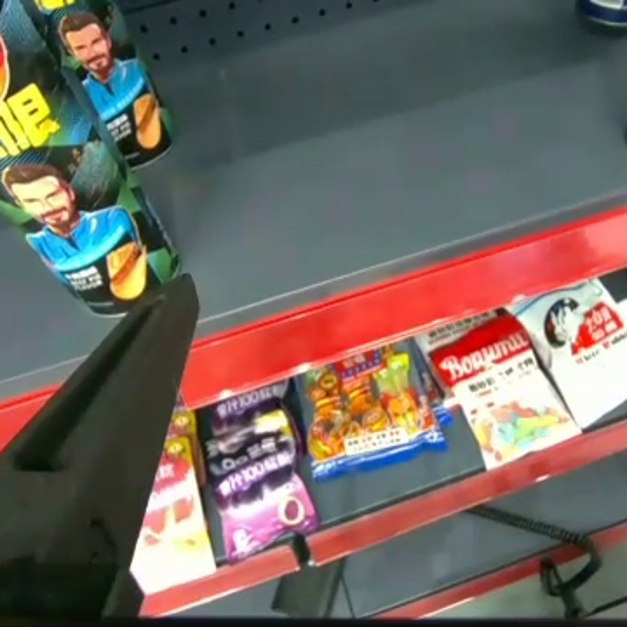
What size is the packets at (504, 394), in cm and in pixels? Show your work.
Real size ≈ 16.7 cm
Edges: (470, 330), (534, 449)
Size in pixels = √((534 − 470)² + (449 − 330)²) = 135 px
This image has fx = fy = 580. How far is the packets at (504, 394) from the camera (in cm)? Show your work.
Depth = focal length × real size ÷ size in pixels = 580 × 16.7 ÷ 135 = 71.7 cm
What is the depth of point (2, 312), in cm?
35.3
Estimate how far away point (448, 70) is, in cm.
45.2
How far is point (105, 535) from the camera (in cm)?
8.3
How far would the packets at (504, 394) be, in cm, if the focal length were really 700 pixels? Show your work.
Depth = focal length × real size ÷ size in pixels = 700 × 16.7 ÷ 135 = 86.6 cm
